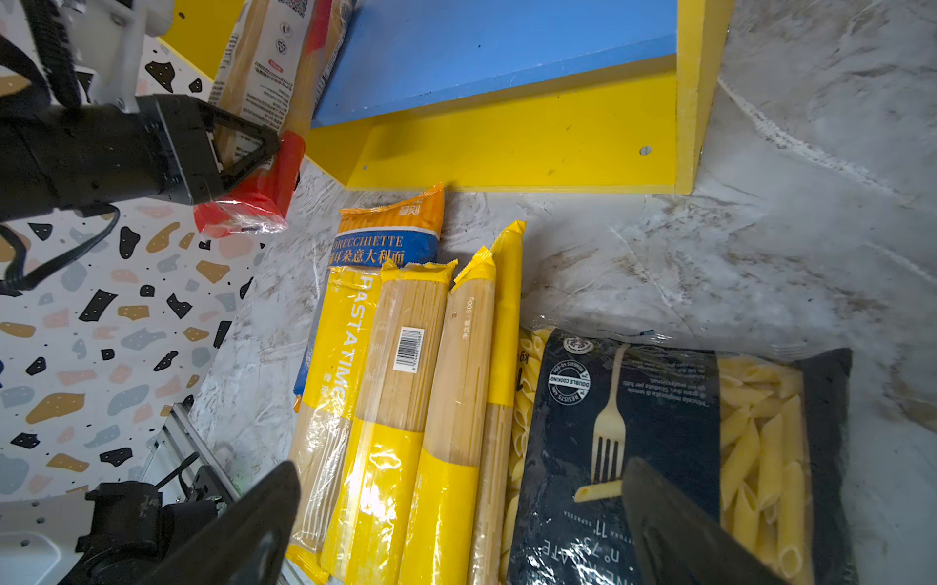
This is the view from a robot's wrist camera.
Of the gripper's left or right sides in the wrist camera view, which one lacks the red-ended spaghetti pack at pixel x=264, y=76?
right
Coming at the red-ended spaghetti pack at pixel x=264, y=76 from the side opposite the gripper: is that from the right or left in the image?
left
